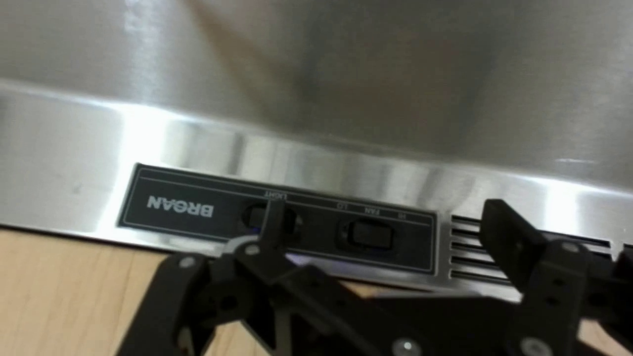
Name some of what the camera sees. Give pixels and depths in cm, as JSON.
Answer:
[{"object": "steel hood", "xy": [395, 99], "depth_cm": 15.6}, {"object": "switch panel", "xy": [316, 232], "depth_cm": 16.8}]

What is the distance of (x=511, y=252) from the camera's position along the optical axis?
13.7cm

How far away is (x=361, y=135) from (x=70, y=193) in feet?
0.445

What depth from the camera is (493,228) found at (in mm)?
151

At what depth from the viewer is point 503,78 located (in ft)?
0.466

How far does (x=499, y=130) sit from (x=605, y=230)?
0.079 meters

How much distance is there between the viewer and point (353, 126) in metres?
0.171

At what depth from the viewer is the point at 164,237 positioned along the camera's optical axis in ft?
0.529

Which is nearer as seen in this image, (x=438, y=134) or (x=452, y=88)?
(x=452, y=88)

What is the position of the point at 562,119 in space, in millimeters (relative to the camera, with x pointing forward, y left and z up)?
(155, -104, 26)

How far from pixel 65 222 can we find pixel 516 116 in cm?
20.2

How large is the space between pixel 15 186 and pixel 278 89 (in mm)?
125

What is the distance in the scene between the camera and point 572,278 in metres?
0.095

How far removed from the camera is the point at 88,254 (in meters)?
0.158

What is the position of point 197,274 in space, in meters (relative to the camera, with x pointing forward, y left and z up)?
(0.101, 0.034, -0.026)

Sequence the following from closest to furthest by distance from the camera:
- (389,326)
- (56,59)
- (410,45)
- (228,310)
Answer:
(389,326) → (228,310) → (410,45) → (56,59)

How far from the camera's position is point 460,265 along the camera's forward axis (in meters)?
0.170
